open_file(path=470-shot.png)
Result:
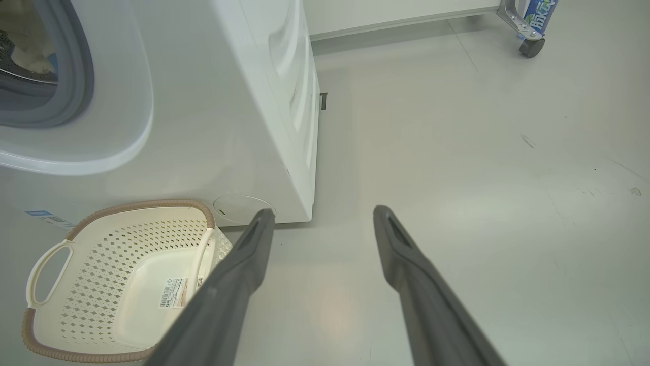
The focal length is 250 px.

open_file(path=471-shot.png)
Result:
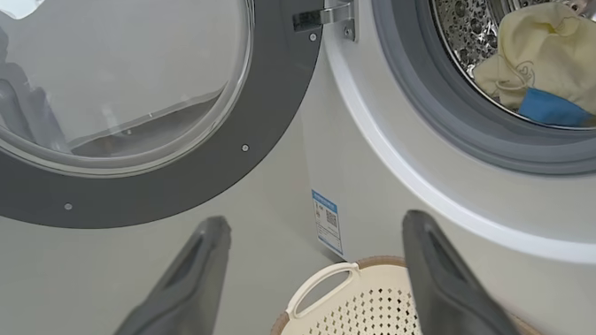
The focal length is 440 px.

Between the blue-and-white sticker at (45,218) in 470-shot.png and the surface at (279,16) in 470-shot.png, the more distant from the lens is the blue-and-white sticker at (45,218) in 470-shot.png.
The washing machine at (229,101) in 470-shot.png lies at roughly 9.8 inches from the camera.
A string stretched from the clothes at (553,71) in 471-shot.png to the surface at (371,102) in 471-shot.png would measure 7.7 inches.
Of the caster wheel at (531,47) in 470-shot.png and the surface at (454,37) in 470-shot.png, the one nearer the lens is the caster wheel at (531,47) in 470-shot.png.
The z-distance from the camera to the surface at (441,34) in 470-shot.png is 32.3 inches.
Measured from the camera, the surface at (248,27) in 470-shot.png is 9.3 inches away.
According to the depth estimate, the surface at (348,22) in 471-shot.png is 19.5 inches from the camera.
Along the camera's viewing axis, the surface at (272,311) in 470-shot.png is 16.3 inches out.
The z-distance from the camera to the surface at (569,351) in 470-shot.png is 12.3 inches.
